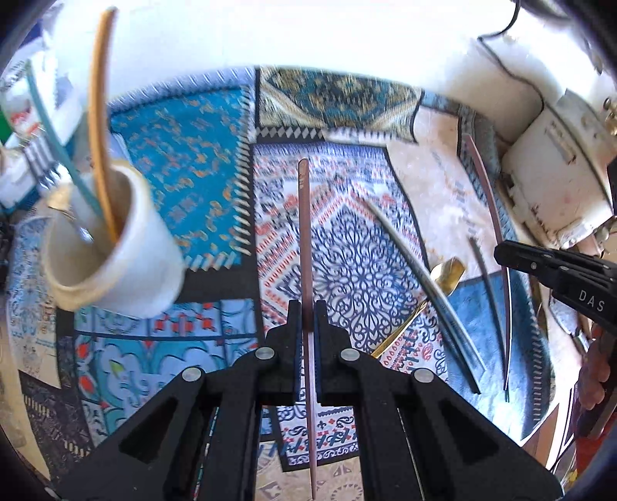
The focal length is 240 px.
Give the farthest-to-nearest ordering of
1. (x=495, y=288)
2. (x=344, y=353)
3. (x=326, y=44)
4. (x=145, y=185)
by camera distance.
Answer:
(x=495, y=288)
(x=326, y=44)
(x=145, y=185)
(x=344, y=353)

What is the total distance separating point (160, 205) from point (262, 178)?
0.357 feet

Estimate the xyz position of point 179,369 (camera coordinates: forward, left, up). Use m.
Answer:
(0.149, 0.102, -0.096)

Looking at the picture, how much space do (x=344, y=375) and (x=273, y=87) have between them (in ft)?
1.043

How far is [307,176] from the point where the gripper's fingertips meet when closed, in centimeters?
8.2

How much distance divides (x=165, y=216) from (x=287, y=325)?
17.5cm

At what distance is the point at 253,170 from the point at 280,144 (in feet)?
0.173

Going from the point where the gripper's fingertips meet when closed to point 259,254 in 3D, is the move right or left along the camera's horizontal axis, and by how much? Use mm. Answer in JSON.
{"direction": "left", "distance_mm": 42}

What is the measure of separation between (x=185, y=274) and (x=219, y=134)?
175 mm

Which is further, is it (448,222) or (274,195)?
(448,222)

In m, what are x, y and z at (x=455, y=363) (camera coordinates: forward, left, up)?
(0.190, -0.151, -0.119)

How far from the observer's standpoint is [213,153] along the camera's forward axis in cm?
23.6

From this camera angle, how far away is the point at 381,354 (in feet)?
0.604

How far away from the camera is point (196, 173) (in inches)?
8.75

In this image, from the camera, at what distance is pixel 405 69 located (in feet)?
0.805

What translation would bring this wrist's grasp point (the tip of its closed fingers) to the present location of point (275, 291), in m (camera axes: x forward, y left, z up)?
(0.060, 0.027, -0.001)

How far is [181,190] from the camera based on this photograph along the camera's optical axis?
211mm

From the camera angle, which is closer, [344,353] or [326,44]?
[344,353]

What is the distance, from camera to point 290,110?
28.8 centimetres

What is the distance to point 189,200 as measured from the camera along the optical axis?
0.208 m

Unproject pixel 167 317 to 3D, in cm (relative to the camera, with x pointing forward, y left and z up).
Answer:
(16.4, 11.6, -5.7)

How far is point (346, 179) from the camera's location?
250mm

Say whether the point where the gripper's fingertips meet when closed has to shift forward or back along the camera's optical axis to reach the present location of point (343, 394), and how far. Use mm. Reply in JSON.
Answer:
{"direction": "back", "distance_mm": 65}

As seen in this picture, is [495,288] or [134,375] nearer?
[134,375]

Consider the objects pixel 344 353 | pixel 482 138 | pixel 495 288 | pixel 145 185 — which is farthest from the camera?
pixel 482 138

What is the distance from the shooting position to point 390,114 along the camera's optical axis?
12.22 inches

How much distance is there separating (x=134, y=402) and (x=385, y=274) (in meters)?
0.259
